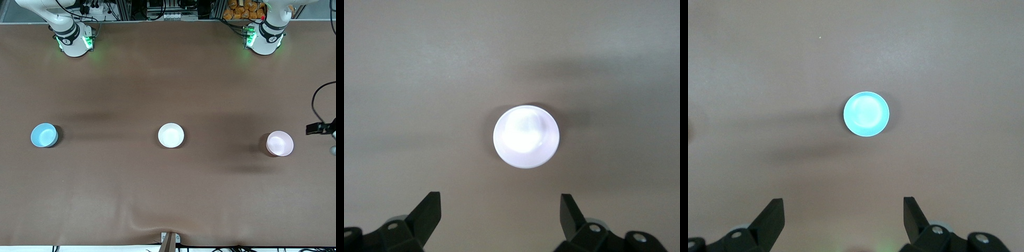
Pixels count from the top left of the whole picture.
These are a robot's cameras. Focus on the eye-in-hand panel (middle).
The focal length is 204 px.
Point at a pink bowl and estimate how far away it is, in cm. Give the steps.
Position in the image: (526, 136)
Opposite edges: (493, 134), (559, 139)
Size in the image = sqrt((559 - 493)**2 + (139 - 134)**2) = 66 px
Real size ~ 12.2 cm
Depth = focal length * real size / size in the image = 204 * 12.2 / 66 = 37.7 cm
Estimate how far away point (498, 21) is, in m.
0.344
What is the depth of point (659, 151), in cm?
40.9
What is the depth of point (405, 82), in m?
0.373
